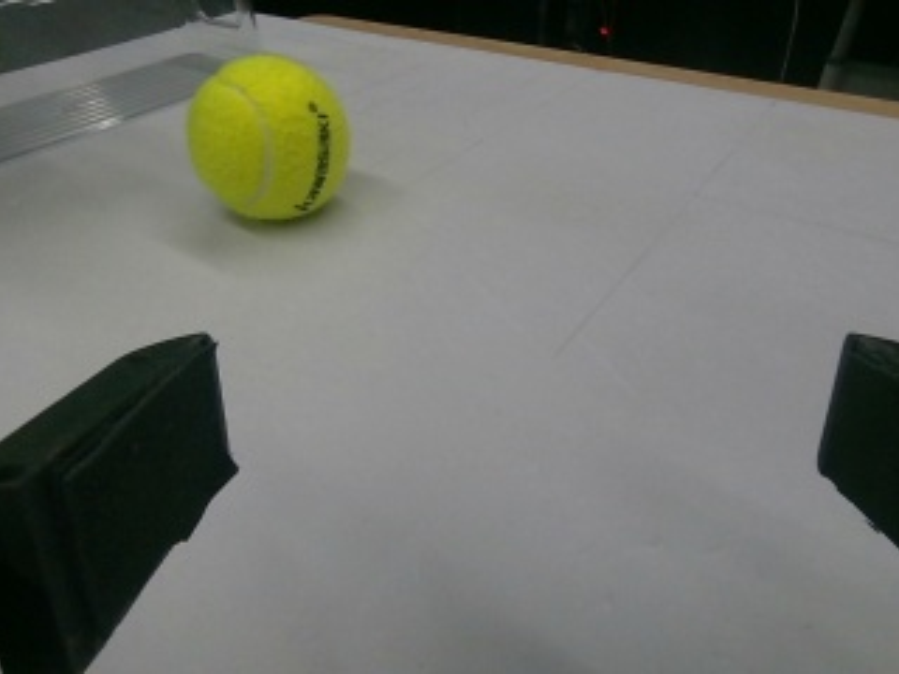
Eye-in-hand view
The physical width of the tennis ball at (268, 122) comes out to 0.061m.
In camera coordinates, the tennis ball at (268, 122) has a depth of 0.229m.
